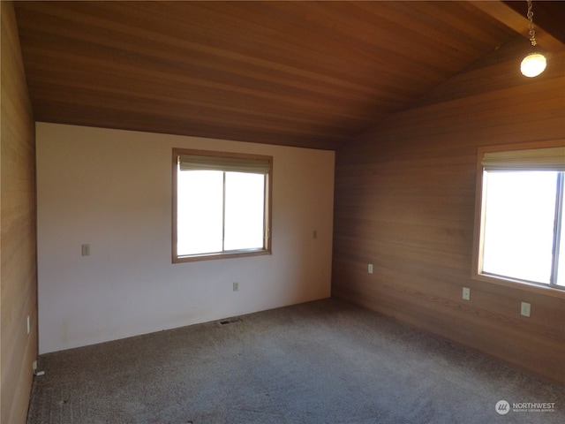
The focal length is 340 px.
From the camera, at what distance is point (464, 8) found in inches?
102

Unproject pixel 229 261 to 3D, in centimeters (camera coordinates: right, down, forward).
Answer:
(-66, 62, 429)

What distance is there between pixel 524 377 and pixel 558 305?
71 cm

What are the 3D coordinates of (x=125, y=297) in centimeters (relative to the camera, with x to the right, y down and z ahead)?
(-167, 91, 364)

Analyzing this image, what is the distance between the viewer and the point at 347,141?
4.83 metres

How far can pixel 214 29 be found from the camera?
7.72 ft

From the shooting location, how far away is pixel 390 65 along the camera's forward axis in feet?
10.3

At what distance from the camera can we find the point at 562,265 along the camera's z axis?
287 centimetres

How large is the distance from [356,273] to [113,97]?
3.62 meters

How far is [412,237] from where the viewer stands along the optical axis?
4020 mm

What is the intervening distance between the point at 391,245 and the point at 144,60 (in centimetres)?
334

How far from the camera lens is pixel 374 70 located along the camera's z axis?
10.4ft

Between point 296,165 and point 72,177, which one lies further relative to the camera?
point 296,165

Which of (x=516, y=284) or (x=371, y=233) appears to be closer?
(x=516, y=284)

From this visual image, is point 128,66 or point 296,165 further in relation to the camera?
point 296,165

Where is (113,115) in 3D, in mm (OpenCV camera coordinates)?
(-1596, -913, 3227)

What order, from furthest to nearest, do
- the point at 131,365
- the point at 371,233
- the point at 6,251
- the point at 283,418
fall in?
the point at 371,233 > the point at 131,365 > the point at 283,418 > the point at 6,251

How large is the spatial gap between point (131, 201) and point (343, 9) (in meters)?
2.70

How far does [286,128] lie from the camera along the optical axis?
4.09 m

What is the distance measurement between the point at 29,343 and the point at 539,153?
4375mm

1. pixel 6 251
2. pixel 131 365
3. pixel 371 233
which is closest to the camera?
pixel 6 251

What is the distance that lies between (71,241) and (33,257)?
0.41 metres

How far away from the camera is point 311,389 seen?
277 centimetres
